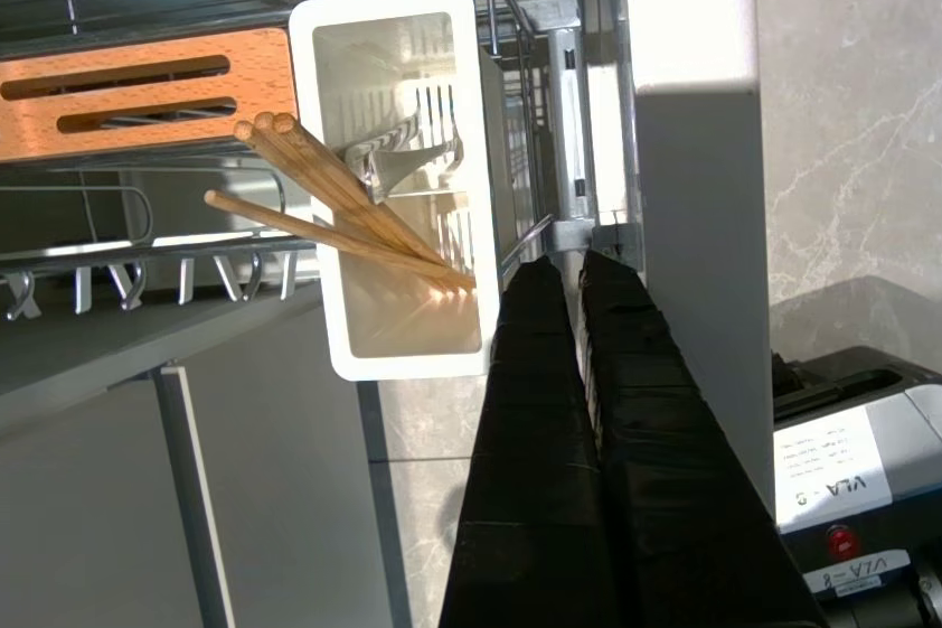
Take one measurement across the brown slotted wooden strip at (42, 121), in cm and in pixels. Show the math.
Physical span ≈ 4.8 cm
Endpoints: (35, 58), (47, 159)
Span in pixels = √((47 − 35)² + (159 − 58)²) = 102 px
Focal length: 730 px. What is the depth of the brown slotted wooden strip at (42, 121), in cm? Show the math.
Distance = focal length × physical span / span in pixels = 730 × 4.8 / 102 = 34.4 cm
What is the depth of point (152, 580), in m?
0.46
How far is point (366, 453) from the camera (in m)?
0.84
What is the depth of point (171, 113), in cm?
34.2
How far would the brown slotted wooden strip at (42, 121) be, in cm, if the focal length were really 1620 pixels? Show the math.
Distance = focal length × physical span / span in pixels = 1620 × 4.8 / 102 = 76.2 cm
